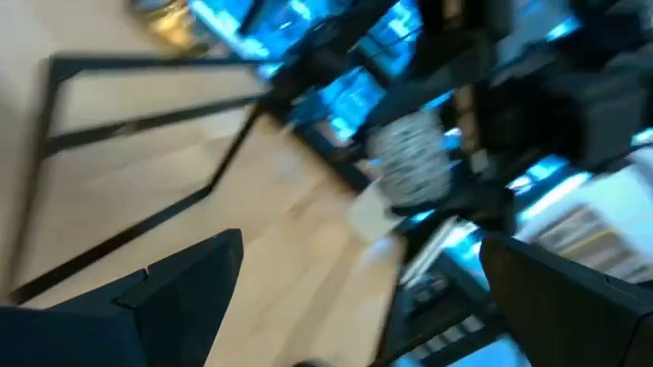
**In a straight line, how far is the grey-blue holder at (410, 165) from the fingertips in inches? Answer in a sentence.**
From the fingertips, the distance to the grey-blue holder at (410, 165) comes to 3.9 inches.

